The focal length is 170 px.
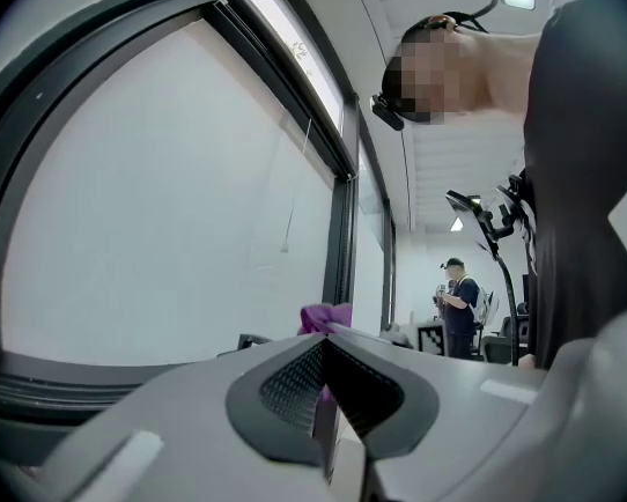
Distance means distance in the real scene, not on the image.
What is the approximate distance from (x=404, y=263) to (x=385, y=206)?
133.1cm

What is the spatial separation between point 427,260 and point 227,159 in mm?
3751

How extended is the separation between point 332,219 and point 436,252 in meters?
3.306

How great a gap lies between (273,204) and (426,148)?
7.613ft

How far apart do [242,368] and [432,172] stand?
116.89 inches

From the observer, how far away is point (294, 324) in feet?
1.945

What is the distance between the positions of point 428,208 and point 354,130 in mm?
2624

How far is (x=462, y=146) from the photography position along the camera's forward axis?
62.02 inches

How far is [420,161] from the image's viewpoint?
78.60 inches

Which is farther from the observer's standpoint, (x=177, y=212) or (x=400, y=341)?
(x=177, y=212)

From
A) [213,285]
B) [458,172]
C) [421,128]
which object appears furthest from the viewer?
[458,172]

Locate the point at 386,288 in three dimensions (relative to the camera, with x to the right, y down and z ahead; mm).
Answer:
(1077, 557, 2405)

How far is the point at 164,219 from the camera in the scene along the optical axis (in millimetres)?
255

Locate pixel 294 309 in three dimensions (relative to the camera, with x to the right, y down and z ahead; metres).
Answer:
(-0.069, 0.206, 0.598)

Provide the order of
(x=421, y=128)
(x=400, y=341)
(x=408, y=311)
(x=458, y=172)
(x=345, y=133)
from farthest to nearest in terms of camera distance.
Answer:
(x=408, y=311) > (x=458, y=172) > (x=421, y=128) > (x=345, y=133) > (x=400, y=341)

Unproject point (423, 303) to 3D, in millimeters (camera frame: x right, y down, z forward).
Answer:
(2136, 1031, 2941)

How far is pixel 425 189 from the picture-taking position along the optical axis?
246.2 cm

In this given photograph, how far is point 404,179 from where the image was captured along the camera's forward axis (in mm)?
2170

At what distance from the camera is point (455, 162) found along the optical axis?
6.036 ft

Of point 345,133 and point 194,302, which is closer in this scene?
point 194,302

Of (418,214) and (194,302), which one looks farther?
(418,214)

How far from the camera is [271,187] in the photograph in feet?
1.638

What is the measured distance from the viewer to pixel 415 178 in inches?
90.68
